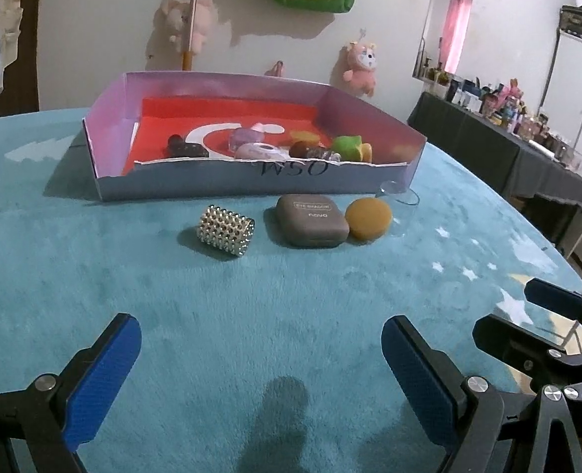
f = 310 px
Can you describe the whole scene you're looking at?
I'm looking at a table covered in blue cloth with some pale star shapes on it, where an open box with a red interior holds several small items. A few small objects sit on the cloth in front of the box, and my gripper's fingers are visible at the lower edge. In the background there are pink plush-looking toys near a pale wall and a dark table crowded with small things.
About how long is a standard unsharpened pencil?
About 19 centimetres
how far away is pixel 450,43 from the camera in this shot
Approximately 122.9cm.
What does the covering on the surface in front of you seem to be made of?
It seems to be made of blue fabric, like a tablecloth.
